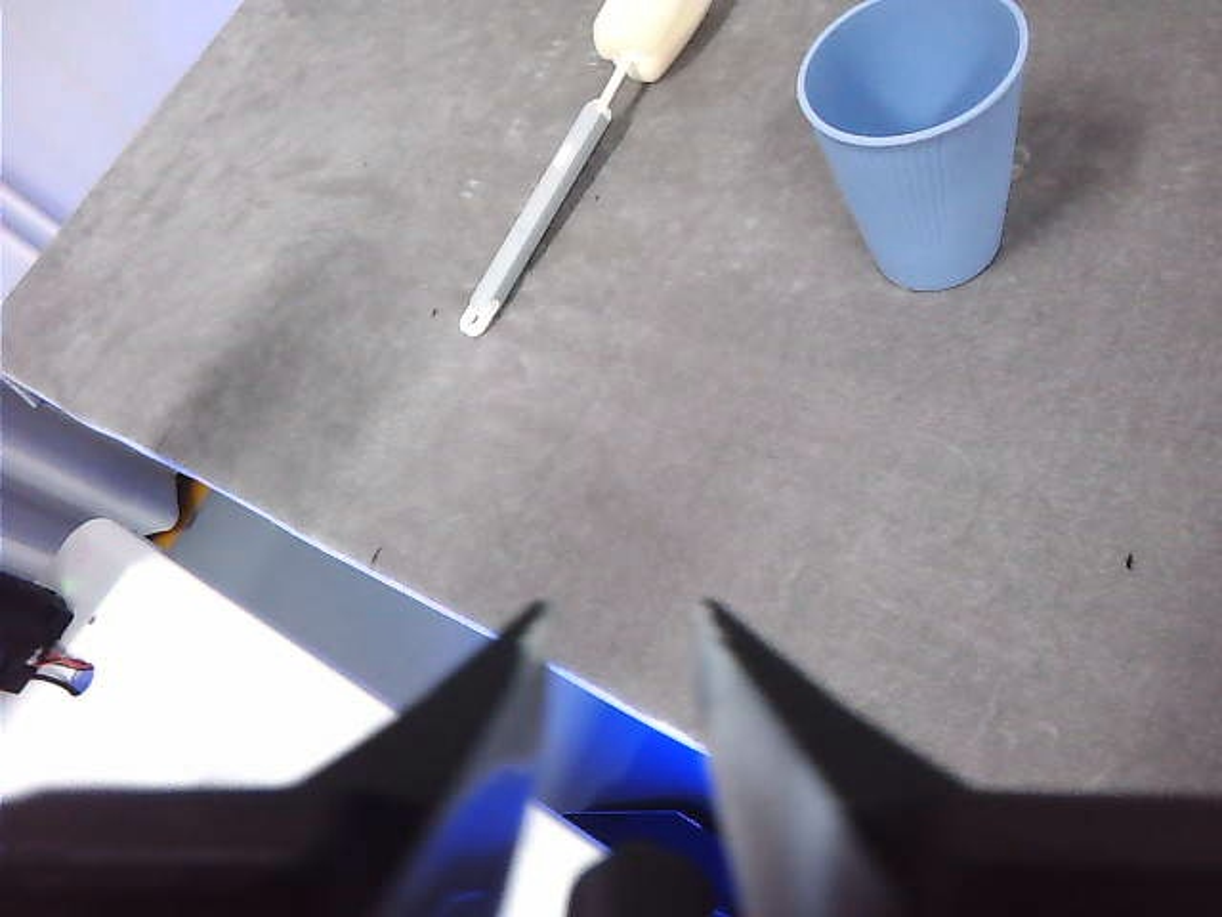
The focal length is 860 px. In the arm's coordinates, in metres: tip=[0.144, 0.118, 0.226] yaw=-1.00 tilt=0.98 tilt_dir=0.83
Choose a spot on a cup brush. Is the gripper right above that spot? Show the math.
Cup brush: at (556, 182)
Spot straight below the gripper: (842, 841)
Gap right in the image ≈ -0.119 m
Gap up in the image ≈ 0.369 m
Image right, in the arm's axes = (cos(yaw), sin(yaw)) = (cos(-1.00), sin(-1.00)) = (0.540, -0.841)
Image up, in the arm's axes = (-sin(yaw), cos(yaw)) = (0.841, 0.540)
Move = gap right · image right + gap up · image up = -0.119 · (0.540, -0.841) + 0.369 · (0.841, 0.540) = (0.246, 0.299) m
Goal = tip + move = (0.144, 0.118) + (0.246, 0.299) = (0.390, 0.417) m
Distance to move = √(0.246² + 0.299²) = 0.387 m
Lined up (within 0.02 m)? 0.387 ≥ 0.02, so no
